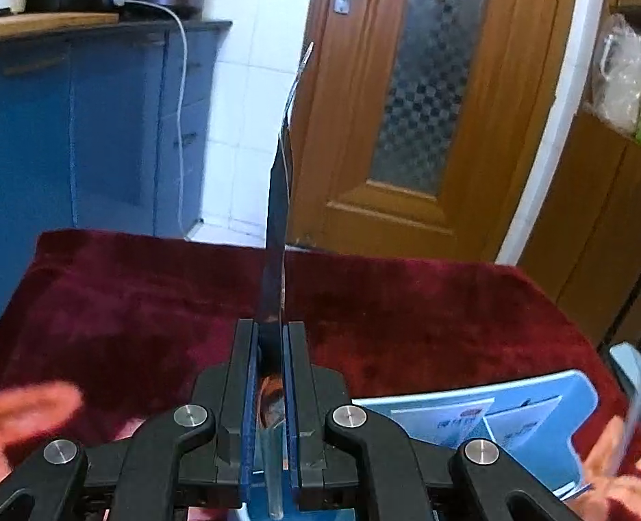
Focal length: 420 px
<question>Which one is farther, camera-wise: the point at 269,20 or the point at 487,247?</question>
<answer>the point at 487,247</answer>
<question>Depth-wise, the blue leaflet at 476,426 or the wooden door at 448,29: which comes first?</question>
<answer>the blue leaflet</answer>
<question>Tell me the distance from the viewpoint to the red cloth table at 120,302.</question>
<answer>33.1 cm</answer>
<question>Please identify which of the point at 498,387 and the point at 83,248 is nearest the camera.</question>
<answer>the point at 498,387</answer>
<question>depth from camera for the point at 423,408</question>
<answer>18.5 cm</answer>
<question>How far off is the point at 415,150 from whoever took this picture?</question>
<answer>139.6 cm</answer>
